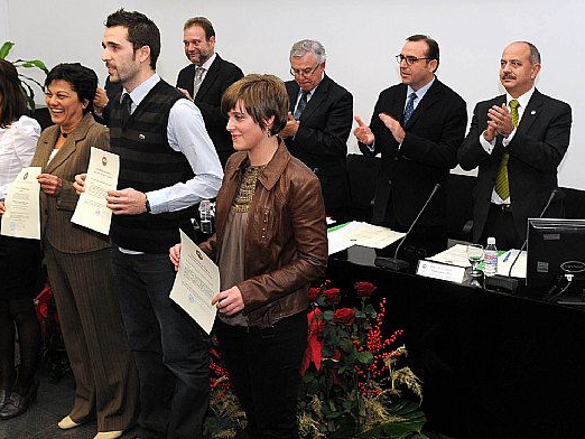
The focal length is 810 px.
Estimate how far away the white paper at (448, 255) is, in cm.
357.4
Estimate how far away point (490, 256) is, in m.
3.332
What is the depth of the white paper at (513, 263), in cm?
346.5
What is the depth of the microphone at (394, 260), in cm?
347.6
